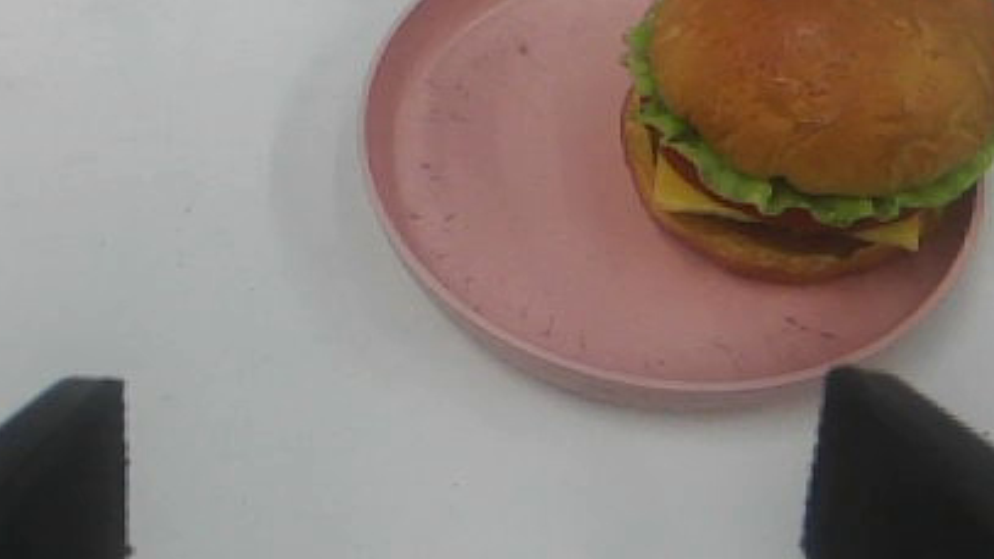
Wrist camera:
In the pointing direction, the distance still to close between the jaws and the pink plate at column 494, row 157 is 299 mm.
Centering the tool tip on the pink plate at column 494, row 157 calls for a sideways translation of 15 mm right.
